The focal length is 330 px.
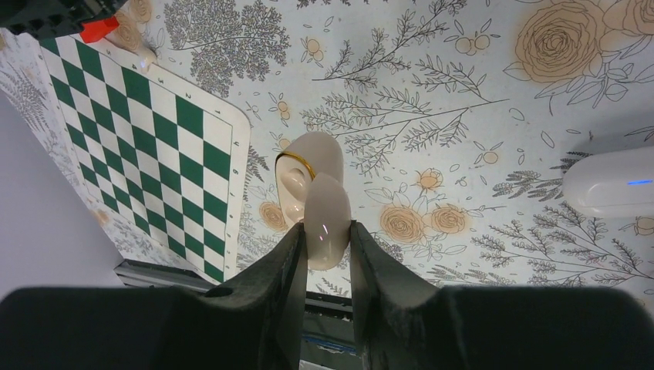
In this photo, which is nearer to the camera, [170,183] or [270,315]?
[270,315]

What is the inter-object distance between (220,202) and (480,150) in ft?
0.979

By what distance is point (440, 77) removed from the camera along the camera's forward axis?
217mm

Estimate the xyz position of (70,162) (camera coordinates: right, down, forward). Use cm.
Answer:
(-43.2, -4.4, 54.8)

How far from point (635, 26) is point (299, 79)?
20.3 cm

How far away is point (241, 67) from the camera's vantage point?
0.286 meters

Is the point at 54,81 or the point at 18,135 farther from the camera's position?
the point at 18,135

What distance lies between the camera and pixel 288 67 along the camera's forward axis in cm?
26.4

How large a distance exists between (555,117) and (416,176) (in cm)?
9.9

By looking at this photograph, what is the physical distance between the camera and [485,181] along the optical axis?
0.239m

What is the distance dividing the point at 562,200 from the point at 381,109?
0.453 ft

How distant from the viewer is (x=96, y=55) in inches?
14.46

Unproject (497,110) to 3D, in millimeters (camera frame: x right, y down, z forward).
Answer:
(107, -50, 211)

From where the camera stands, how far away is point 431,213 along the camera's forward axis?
275mm

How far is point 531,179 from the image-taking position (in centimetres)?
22.4

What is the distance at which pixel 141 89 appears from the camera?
0.361 metres

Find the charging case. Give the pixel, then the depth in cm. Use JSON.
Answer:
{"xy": [312, 181], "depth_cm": 13.6}

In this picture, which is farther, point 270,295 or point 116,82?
point 116,82
